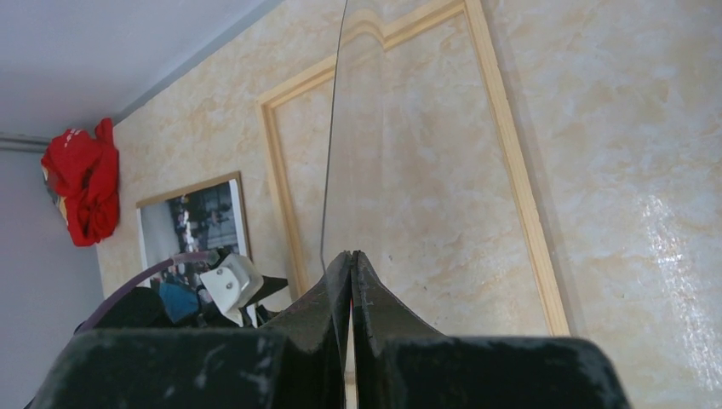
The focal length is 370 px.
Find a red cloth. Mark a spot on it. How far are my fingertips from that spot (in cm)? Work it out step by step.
Where the fingertips would meet: pixel (351, 258), depth: about 14.9 cm
Red cloth: pixel (78, 161), depth: about 74.8 cm
Forward = object depth - fingertip depth = 74.8 - 14.9 = 59.9 cm
Right of the fingertips: about -57.7 cm
Down from the fingertips: about -11.4 cm
Straight-line distance = sqrt(forward^2 + right^2 + down^2) = sqrt(59.9^2 + (-57.7)^2 + (-11.4)^2) = 83.9 cm
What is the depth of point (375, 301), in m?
0.092
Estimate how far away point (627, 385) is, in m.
0.340
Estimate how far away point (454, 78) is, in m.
0.417
